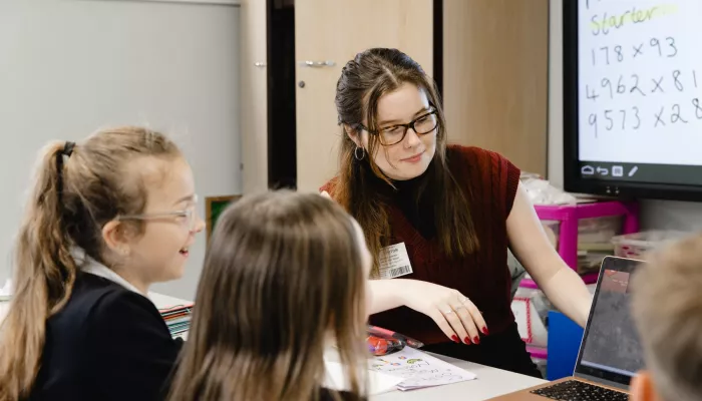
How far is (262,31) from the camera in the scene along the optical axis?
3.59m

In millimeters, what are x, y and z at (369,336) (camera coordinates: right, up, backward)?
(39, -288, -1867)

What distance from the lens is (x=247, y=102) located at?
3.80m

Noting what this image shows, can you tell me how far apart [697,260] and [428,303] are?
1109 mm

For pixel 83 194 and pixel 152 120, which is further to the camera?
pixel 152 120

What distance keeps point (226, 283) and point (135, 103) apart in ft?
9.27

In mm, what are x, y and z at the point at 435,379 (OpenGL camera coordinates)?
(161, -340, -1673)

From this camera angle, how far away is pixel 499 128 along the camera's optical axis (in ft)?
9.83

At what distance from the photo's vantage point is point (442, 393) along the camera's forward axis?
1.60 meters

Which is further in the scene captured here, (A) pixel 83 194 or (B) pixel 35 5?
(B) pixel 35 5

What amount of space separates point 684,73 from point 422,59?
2.77ft

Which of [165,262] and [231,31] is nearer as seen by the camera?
[165,262]

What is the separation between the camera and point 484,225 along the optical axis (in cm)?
200

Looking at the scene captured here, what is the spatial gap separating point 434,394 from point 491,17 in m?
1.69

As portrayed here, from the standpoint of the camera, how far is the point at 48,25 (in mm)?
3541

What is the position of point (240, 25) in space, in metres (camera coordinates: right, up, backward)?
(-0.50, 0.78, -3.93)

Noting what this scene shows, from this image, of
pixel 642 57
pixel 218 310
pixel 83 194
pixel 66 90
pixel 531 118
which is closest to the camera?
pixel 218 310

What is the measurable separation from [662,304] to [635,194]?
2.08 meters

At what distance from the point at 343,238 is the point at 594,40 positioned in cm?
181

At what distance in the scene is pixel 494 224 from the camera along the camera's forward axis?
201 cm

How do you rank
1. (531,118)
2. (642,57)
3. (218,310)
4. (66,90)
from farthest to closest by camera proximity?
1. (66,90)
2. (531,118)
3. (642,57)
4. (218,310)

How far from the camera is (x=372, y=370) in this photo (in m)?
1.72

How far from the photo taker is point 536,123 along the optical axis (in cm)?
304
